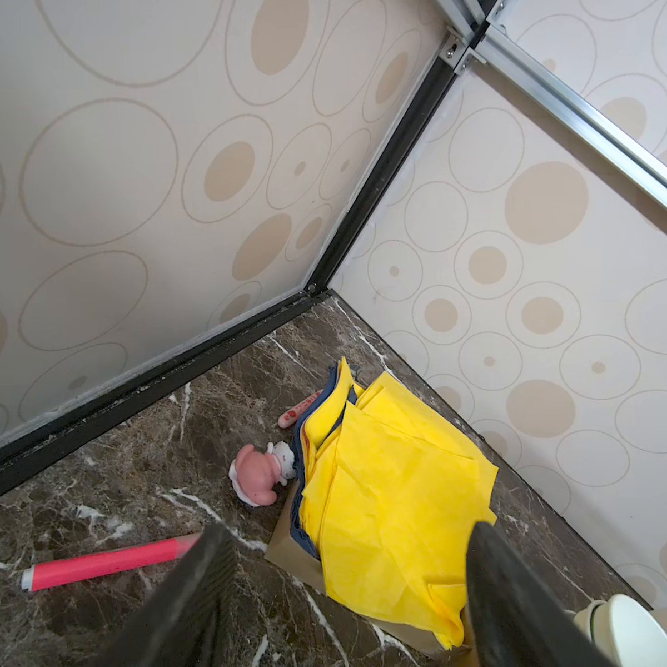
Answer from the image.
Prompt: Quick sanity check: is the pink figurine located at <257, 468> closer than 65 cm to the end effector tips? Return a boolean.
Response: True

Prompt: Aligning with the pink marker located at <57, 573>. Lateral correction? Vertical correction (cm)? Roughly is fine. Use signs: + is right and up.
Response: -20, -17

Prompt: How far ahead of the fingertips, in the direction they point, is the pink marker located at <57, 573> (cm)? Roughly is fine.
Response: 10

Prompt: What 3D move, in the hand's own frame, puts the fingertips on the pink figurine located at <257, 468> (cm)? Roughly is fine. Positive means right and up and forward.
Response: -9, -19, 21

